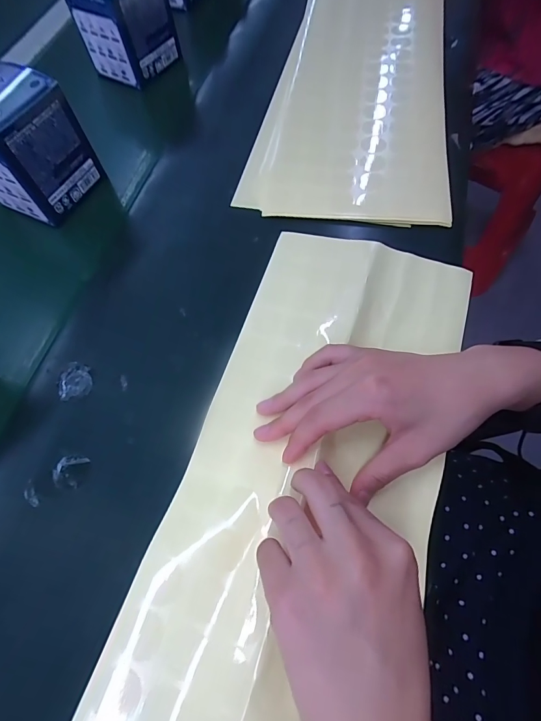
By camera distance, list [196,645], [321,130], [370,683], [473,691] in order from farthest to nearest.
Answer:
[321,130]
[473,691]
[196,645]
[370,683]

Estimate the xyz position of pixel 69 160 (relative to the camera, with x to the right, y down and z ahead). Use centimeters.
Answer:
(-19.0, -18.9, 35.5)

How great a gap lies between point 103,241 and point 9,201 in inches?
3.48

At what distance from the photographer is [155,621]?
213 mm

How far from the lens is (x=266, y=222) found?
34.7cm

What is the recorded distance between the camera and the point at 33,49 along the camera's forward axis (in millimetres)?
536

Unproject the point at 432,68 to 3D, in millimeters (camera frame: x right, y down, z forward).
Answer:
(192, -346, 445)

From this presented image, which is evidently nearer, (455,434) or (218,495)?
(455,434)

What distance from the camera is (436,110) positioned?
39.7cm

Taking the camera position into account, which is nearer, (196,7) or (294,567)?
(294,567)

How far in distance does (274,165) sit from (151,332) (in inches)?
8.01

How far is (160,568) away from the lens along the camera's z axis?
22.3cm

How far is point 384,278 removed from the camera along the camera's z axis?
305 millimetres

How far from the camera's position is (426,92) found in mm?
413

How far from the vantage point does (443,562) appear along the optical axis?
0.344m

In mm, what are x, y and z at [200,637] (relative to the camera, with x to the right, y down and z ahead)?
(-40, 157, 214)

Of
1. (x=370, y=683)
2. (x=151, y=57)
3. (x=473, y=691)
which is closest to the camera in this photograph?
(x=370, y=683)

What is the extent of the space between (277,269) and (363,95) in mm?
254

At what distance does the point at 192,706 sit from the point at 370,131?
0.479 meters

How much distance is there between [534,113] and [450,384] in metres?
0.861

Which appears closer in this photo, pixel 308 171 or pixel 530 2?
pixel 308 171

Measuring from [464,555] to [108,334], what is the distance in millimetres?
413

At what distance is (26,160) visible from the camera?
31.8cm
